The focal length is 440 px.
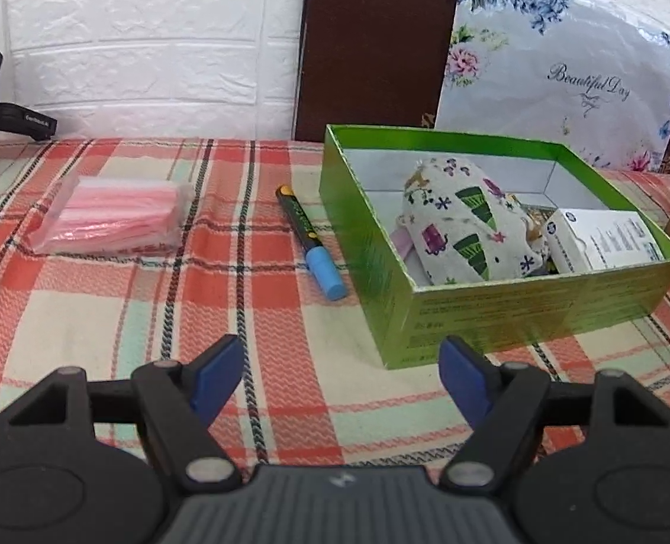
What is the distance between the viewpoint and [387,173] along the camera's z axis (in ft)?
1.352

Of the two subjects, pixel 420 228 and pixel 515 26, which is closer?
pixel 420 228

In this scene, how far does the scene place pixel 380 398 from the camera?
249mm

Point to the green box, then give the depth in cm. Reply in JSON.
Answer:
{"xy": [528, 316], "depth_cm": 26.4}

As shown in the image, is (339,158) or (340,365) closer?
(340,365)

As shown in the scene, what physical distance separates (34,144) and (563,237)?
55.9cm

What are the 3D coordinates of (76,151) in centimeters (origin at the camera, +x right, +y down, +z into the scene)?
(-29.2, -13.0, 42.1)

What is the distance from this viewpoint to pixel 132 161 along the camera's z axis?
418 millimetres

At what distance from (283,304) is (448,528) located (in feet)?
0.834

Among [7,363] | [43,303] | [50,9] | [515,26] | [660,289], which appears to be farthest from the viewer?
[515,26]

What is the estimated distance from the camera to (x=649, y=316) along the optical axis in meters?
0.330

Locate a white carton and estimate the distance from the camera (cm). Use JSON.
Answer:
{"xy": [604, 236], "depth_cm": 30.3}

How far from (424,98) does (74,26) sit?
0.433m

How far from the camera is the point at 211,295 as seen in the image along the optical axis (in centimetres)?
29.5

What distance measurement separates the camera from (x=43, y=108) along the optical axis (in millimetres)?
436

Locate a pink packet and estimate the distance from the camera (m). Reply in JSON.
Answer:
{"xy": [115, 217], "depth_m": 0.293}

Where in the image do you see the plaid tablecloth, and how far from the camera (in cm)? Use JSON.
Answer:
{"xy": [55, 332], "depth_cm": 24.3}

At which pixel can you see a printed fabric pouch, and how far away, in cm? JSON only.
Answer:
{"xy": [458, 228], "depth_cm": 30.4}

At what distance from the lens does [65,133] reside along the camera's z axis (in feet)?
1.520

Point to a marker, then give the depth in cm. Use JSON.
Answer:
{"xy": [311, 240], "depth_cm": 33.3}

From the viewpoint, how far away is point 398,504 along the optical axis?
5.5cm

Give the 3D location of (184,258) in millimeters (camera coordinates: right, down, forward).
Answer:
(-111, -9, 315)

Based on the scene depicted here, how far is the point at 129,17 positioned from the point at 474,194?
0.413 meters
